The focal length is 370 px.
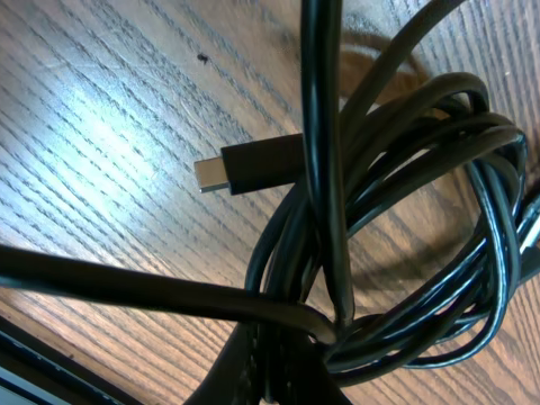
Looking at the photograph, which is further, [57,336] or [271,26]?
[57,336]

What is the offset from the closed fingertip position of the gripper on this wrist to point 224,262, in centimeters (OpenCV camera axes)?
(-2.0, -0.8, 6.5)

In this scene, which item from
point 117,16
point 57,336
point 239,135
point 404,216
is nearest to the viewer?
point 117,16

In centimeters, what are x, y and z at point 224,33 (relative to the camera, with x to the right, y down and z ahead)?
(-1.4, -5.1, 11.1)

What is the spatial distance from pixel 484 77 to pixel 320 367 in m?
0.109

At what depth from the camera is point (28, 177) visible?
135mm

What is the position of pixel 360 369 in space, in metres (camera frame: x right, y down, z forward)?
(0.037, 0.069, 0.149)

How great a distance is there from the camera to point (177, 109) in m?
0.123

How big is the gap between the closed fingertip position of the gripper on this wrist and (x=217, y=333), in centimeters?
10.0

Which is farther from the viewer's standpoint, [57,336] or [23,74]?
[57,336]

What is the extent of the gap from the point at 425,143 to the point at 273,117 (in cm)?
5.0

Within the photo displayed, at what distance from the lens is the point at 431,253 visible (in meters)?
0.161

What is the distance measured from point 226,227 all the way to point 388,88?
8.0 centimetres

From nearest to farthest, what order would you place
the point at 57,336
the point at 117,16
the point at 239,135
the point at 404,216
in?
the point at 117,16 → the point at 239,135 → the point at 404,216 → the point at 57,336

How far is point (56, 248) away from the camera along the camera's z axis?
153 mm

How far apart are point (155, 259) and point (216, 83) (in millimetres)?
81

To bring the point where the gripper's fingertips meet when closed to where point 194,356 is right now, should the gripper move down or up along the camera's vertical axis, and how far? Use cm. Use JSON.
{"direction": "down", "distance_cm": 4.8}

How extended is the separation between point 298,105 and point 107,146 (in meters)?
0.069

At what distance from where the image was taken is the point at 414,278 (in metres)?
0.169

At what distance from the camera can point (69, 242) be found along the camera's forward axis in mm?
152

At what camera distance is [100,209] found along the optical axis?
144 millimetres

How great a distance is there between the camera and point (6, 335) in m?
0.172

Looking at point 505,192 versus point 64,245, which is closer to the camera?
point 505,192

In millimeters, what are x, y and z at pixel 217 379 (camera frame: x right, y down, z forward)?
(-9, 30, 61)

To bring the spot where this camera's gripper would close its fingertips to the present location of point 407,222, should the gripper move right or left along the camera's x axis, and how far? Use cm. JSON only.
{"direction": "right", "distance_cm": 5.7}

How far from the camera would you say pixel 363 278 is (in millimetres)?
168

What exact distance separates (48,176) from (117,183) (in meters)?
0.025
